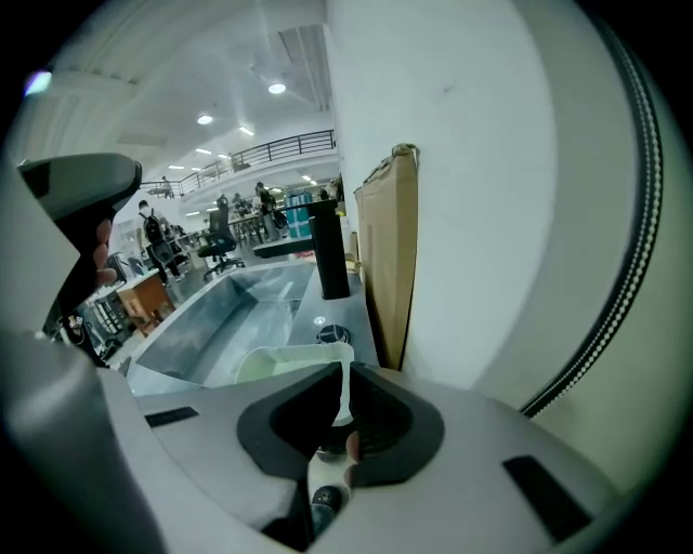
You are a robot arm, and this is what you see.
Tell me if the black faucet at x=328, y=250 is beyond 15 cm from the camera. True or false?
True.

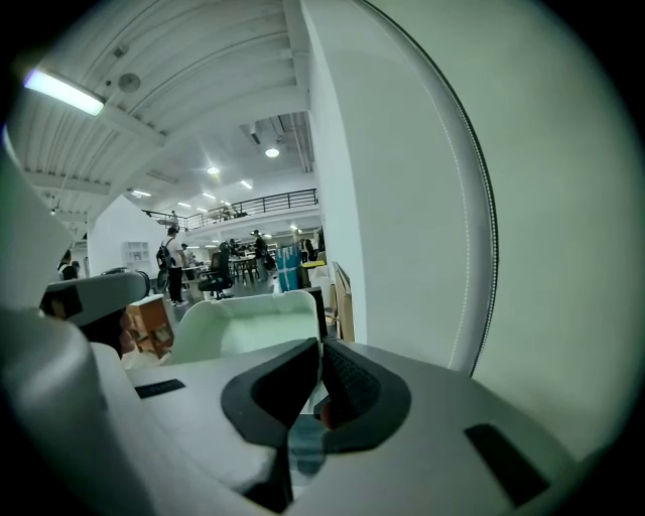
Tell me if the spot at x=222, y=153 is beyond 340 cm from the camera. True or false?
True.

